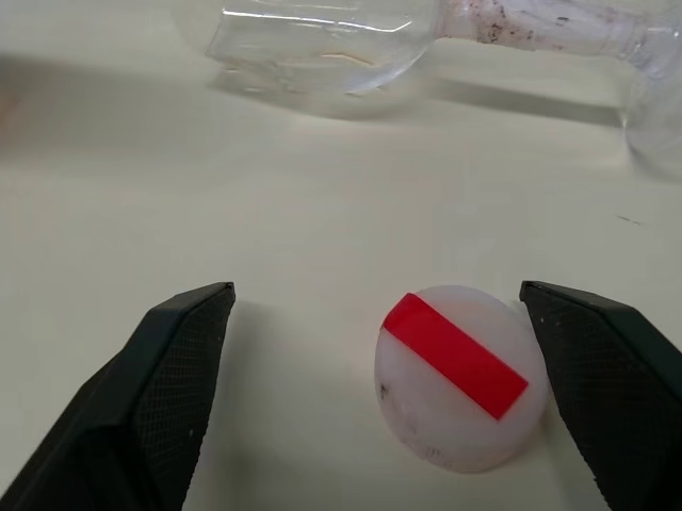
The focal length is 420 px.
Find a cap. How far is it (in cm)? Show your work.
Pixel: (460, 375)
Opposite edges: (461, 286), (461, 471)
Size in the image = 471 - 286 = 185 px
Physical size ~ 3.8 cm
Distance = focal length * physical size / size in the image = 420 * 3.8 / 185 = 8.6 cm
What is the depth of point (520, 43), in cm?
14.5
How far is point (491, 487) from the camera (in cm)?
8.4
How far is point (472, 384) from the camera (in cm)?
8.2
